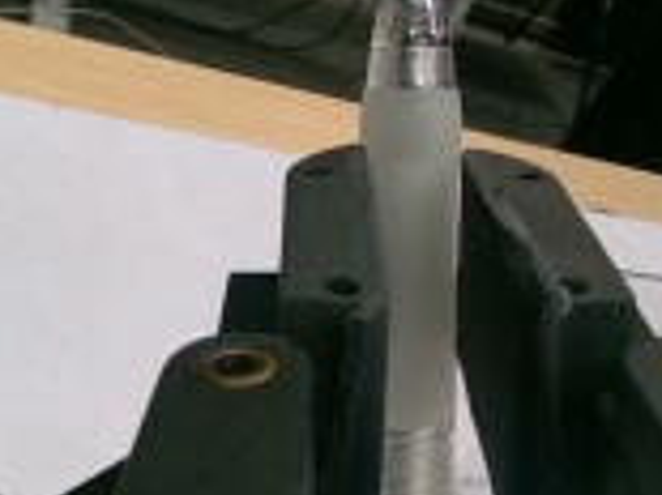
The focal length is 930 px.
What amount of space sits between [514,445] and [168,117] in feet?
1.29

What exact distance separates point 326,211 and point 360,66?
2.03m

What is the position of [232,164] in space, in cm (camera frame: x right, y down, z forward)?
(-4.4, -3.7, 41.6)

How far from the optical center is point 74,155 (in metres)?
0.38

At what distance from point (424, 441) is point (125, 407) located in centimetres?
20.7

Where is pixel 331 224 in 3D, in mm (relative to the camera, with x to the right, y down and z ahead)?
(0, -2, 90)

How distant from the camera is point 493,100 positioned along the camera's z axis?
7.247 feet

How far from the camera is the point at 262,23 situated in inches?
80.10

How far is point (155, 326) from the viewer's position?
0.32m

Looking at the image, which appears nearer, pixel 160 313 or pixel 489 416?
pixel 489 416

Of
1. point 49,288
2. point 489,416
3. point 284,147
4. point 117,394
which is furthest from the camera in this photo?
point 284,147

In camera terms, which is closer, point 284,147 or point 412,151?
point 412,151

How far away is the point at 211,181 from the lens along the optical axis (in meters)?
0.40

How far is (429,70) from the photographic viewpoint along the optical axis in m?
0.10

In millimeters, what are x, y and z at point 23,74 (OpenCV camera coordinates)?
(-144, -81, 434)

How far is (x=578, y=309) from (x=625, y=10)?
2.36m

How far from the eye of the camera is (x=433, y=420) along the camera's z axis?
10.1 centimetres

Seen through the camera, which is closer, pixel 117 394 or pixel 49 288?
pixel 117 394

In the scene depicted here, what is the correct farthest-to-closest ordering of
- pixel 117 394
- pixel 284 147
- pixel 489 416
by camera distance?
pixel 284 147
pixel 117 394
pixel 489 416

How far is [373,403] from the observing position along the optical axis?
0.08m

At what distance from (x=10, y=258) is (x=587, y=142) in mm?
1355

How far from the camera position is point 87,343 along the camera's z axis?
305mm

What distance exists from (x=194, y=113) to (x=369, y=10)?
1.93m
